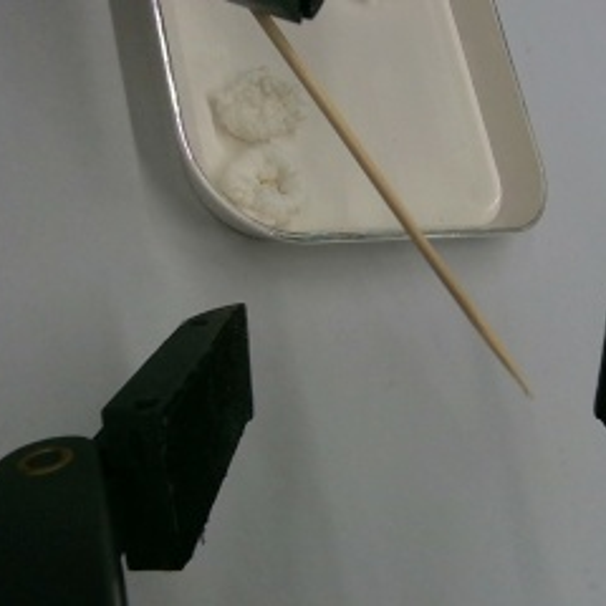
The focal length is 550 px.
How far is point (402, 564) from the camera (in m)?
0.161
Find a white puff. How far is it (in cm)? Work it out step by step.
Location: (258, 107)
Endpoints: (246, 71), (268, 139)
Span in the image = sqrt((268 - 246)**2 + (139 - 71)**2) = 71 px
Actual span ~ 2.2 cm
Depth = focal length * actual span / span in the image = 550 * 2.2 / 71 = 17.0 cm
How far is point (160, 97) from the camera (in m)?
0.153
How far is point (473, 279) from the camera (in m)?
0.212
